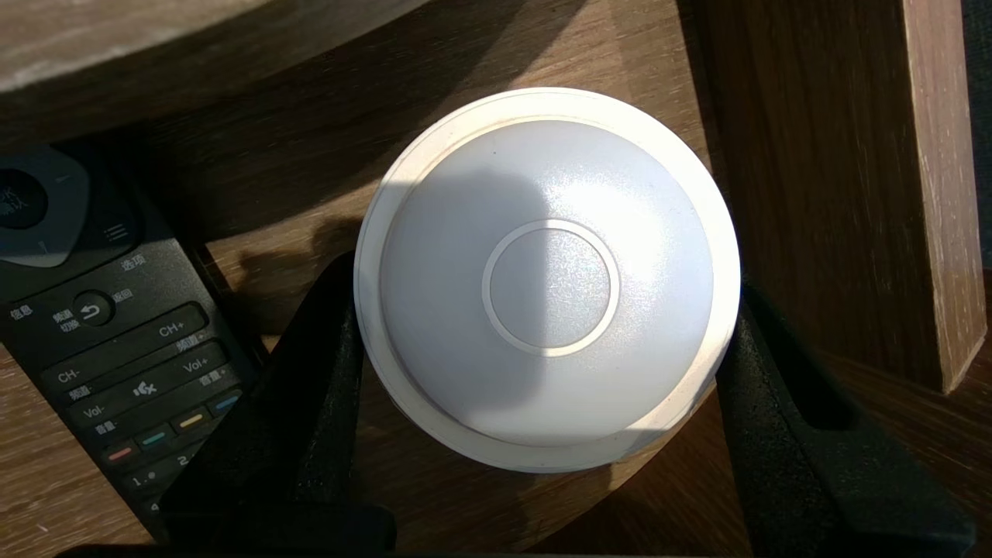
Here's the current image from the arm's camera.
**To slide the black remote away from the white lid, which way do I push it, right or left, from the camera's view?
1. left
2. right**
1

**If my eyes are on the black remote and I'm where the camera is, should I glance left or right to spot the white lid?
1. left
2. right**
2

